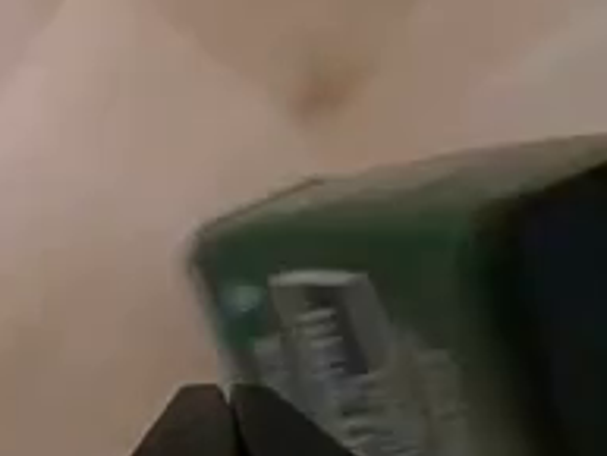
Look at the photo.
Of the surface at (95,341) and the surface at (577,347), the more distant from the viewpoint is the surface at (95,341).
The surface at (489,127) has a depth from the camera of 19 cm.
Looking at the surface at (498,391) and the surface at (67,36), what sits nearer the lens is the surface at (498,391).
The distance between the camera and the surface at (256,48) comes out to 17 cm.
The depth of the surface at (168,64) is 16 cm.
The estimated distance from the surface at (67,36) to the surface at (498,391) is 9 cm.
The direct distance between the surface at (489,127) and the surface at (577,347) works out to 10 cm.
